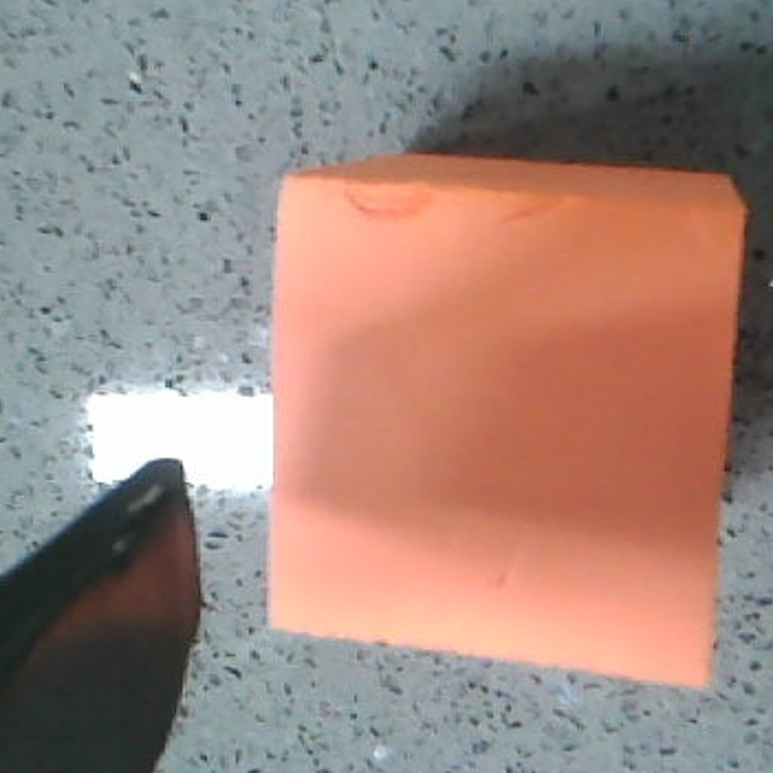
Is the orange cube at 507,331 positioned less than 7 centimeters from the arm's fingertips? yes
